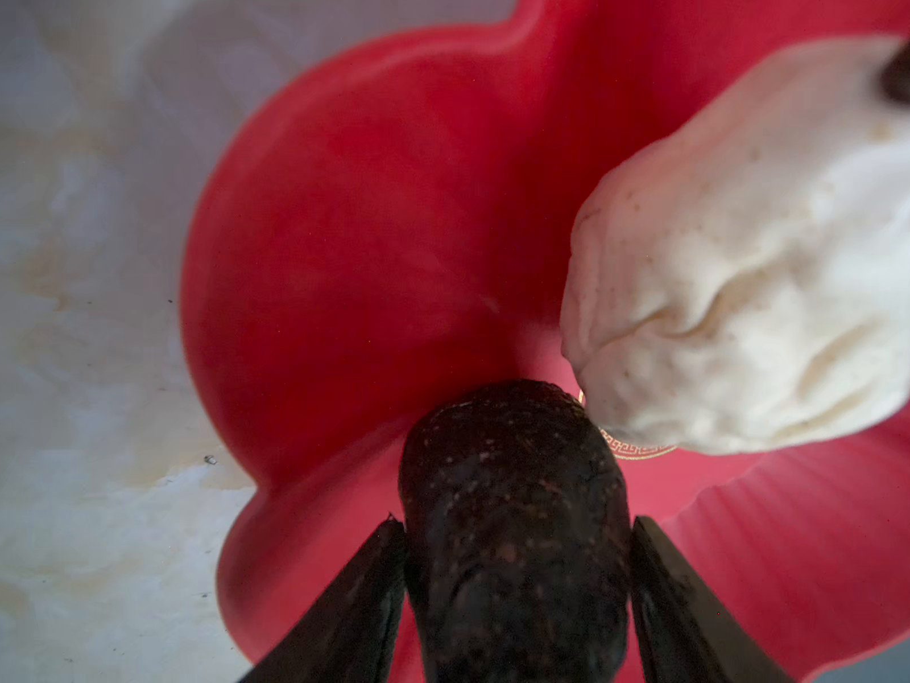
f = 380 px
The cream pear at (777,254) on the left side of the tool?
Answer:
No
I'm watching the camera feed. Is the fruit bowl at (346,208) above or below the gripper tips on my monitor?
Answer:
Above
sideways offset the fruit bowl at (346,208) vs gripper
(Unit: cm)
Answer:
2.8 centimetres left
